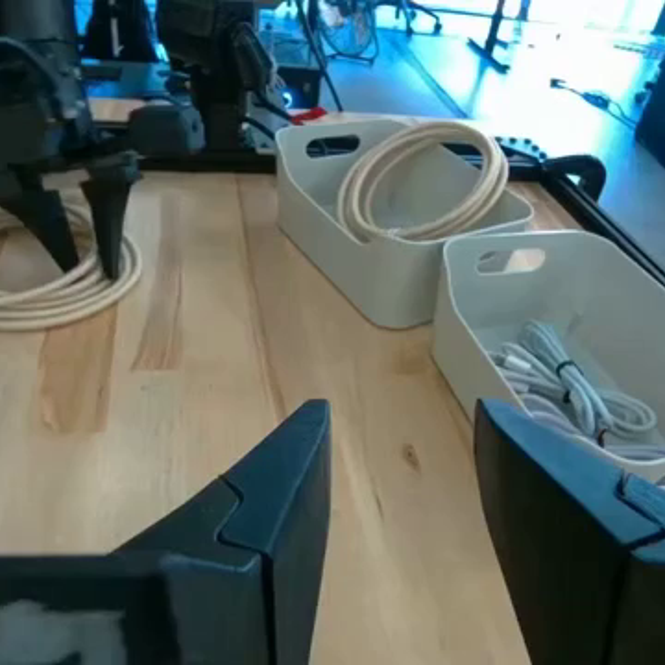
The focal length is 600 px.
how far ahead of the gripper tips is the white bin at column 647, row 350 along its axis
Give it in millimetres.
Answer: 276 mm from the fingertips.
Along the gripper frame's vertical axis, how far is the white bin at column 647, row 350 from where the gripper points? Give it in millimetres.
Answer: Go 100 mm down.
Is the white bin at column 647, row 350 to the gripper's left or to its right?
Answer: Should be right.
